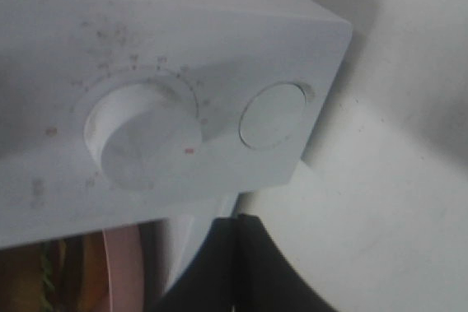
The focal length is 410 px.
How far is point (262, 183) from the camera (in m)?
0.206
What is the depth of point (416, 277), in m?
0.179
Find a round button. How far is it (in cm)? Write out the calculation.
Pixel: (273, 114)
Endpoints: (244, 143), (300, 88)
Apparent size = sqrt((300 - 244)**2 + (143 - 88)**2) = 78 px
Actual size ~ 3.4 cm
Distance = focal length * actual size / apparent size = 410 * 3.4 / 78 = 17.9 cm
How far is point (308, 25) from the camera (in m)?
0.164
